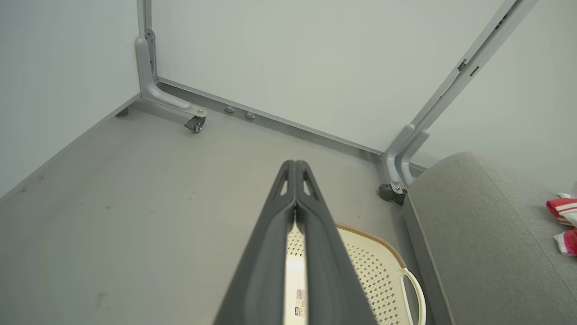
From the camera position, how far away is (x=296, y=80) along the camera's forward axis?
2.476 ft

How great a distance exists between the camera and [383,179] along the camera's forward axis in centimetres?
90.9

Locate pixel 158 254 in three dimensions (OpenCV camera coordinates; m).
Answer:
(-0.284, 0.218, 0.470)

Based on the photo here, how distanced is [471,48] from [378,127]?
0.36 m

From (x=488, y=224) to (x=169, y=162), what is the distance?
0.81 m

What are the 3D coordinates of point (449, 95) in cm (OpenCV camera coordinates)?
(55.1, -20.5, 74.9)

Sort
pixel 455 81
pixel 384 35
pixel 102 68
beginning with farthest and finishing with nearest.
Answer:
1. pixel 455 81
2. pixel 384 35
3. pixel 102 68

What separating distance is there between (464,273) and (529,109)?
0.70m

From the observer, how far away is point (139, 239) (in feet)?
1.56

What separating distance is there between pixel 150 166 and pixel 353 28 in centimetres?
70.5

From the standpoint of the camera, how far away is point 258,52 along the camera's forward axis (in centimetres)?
70.6

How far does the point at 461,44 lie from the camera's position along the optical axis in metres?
0.64

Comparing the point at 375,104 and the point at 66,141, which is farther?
the point at 375,104

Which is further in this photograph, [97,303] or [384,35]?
[384,35]

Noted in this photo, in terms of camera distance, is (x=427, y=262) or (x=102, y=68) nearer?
(x=102, y=68)

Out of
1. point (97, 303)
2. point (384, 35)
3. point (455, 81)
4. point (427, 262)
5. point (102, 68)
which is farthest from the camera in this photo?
point (455, 81)

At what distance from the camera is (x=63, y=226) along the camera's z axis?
0.45 m

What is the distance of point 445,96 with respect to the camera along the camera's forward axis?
755 millimetres

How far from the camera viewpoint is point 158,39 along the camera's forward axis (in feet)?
2.29

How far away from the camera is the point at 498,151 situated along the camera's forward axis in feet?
2.85

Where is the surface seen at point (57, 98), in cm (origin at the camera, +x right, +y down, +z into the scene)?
(-46.3, -11.2, 41.6)

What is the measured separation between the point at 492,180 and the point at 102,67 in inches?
37.90

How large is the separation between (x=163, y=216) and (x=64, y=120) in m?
0.29
